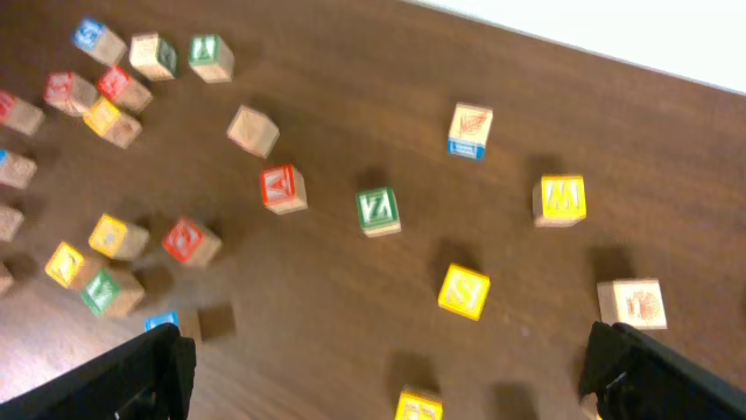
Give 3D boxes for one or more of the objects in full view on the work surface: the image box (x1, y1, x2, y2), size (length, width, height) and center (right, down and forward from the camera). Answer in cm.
plain wooden block: [597, 279, 667, 329]; [3.6, 3.2, 3.2]; [18.4, 6.9, 27.5] cm
plain wooden block: [533, 175, 586, 228]; [3.4, 3.2, 3.3]; [14.5, -0.6, 30.0] cm
plain wooden block: [260, 164, 308, 215]; [3.4, 3.2, 3.2]; [-7.7, -1.7, 33.9] cm
plain wooden block: [80, 268, 145, 317]; [3.7, 3.2, 3.2]; [-23.4, 7.6, 34.2] cm
plain wooden block: [162, 217, 221, 267]; [3.4, 3.3, 3.1]; [-16.1, 3.0, 34.2] cm
plain wooden block: [89, 214, 149, 260]; [3.4, 3.4, 3.1]; [-23.8, 2.7, 35.5] cm
plain wooden block: [227, 106, 280, 158]; [3.7, 3.5, 3.2]; [-11.1, -7.0, 35.8] cm
plain wooden block: [189, 34, 234, 83]; [3.5, 3.3, 3.2]; [-16.4, -15.4, 38.7] cm

